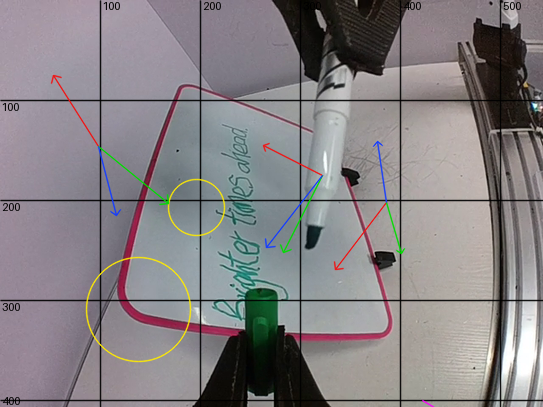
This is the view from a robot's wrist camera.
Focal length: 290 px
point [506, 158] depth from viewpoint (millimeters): 325
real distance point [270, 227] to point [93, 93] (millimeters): 579
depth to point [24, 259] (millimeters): 455
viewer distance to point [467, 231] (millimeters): 318
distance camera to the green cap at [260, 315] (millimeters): 88
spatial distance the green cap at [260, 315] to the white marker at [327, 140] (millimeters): 58
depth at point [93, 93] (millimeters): 581
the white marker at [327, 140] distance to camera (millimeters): 69
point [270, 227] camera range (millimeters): 294
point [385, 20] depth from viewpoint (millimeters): 75
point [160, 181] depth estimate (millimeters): 263
